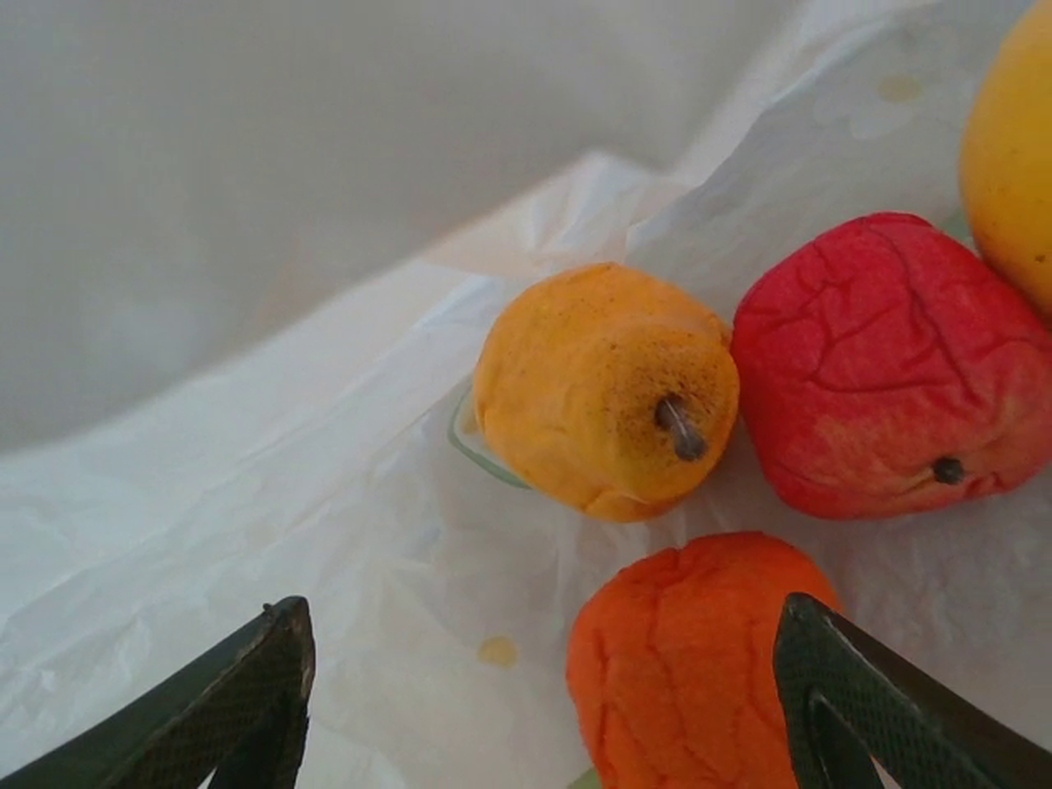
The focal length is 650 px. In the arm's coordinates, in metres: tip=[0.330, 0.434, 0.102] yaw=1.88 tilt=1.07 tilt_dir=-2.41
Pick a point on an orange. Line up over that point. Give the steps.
Orange: at (689, 658)
Where the gripper would land: (662, 649)
Error right in the image ~ 0.004 m
Error up in the image ~ -0.001 m
Image right, in the arm's axes = (cos(yaw), sin(yaw)) = (cos(1.88), sin(1.88)) = (-0.304, 0.953)
Image up, in the arm's axes = (-sin(yaw), cos(yaw)) = (-0.953, -0.304)
Move = error right * image right + error up * image up = 0.004 * (-0.304, 0.953) + (-0.001) * (-0.953, -0.304) = (0.000, 0.004) m
New position = tip + move = (0.330, 0.434) + (0.000, 0.004) = (0.330, 0.438) m
Length of the move = sqrt(0.000**2 + 0.004**2) = 0.004 m
Lined up before moving (within 0.02 m)? 0.004 < 0.02, so yes
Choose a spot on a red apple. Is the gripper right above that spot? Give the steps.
Red apple: at (888, 370)
Where the gripper would land: (662, 649)
Error right in the image ~ 0.049 m
Error up in the image ~ 0.045 m
Image right, in the arm's axes = (cos(yaw), sin(yaw)) = (cos(1.88), sin(1.88)) = (-0.304, 0.953)
Image up, in the arm's axes = (-sin(yaw), cos(yaw)) = (-0.953, -0.304)
Move = error right * image right + error up * image up = 0.049 * (-0.304, 0.953) + 0.045 * (-0.953, -0.304) = (-0.058, 0.033) m
New position = tip + move = (0.330, 0.434) + (-0.058, 0.033) = (0.272, 0.467) m
Length of the move = sqrt((-0.058)**2 + 0.033**2) = 0.067 m
Lined up (within 0.02 m)? 0.067 >= 0.02, so no
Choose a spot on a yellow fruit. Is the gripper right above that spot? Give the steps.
Yellow fruit: at (1011, 150)
Where the gripper would land: (662, 649)
Error right in the image ~ 0.077 m
Error up in the image ~ 0.073 m
Image right, in the arm's axes = (cos(yaw), sin(yaw)) = (cos(1.88), sin(1.88)) = (-0.304, 0.953)
Image up, in the arm's axes = (-sin(yaw), cos(yaw)) = (-0.953, -0.304)
Move = error right * image right + error up * image up = 0.077 * (-0.304, 0.953) + 0.073 * (-0.953, -0.304) = (-0.093, 0.051) m
New position = tip + move = (0.330, 0.434) + (-0.093, 0.051) = (0.237, 0.485) m
Length of the move = sqrt((-0.093)**2 + 0.051**2) = 0.106 m
Lined up (within 0.02 m)? 0.106 >= 0.02, so no
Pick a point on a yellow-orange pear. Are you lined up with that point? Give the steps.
Yellow-orange pear: at (602, 387)
Where the gripper would land: (662, 649)
Error right in the image ~ -0.002 m
Error up in the image ~ 0.051 m
Image right, in the arm's axes = (cos(yaw), sin(yaw)) = (cos(1.88), sin(1.88)) = (-0.304, 0.953)
Image up, in the arm's axes = (-sin(yaw), cos(yaw)) = (-0.953, -0.304)
Move = error right * image right + error up * image up = -0.002 * (-0.304, 0.953) + 0.051 * (-0.953, -0.304) = (-0.048, -0.017) m
New position = tip + move = (0.330, 0.434) + (-0.048, -0.017) = (0.282, 0.417) m
Length of the move = sqrt((-0.048)**2 + (-0.017)**2) = 0.051 m
Lined up (within 0.02 m)? 0.051 >= 0.02, so no
